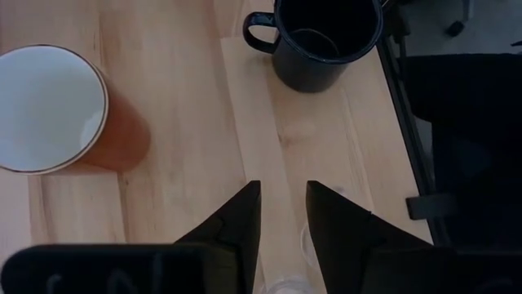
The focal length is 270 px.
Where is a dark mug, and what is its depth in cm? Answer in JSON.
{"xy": [330, 28], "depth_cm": 31.8}
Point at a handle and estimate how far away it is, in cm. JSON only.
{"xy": [258, 19], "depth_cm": 26.2}
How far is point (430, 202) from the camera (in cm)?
30.0
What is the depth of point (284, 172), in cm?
30.1
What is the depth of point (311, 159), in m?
0.31
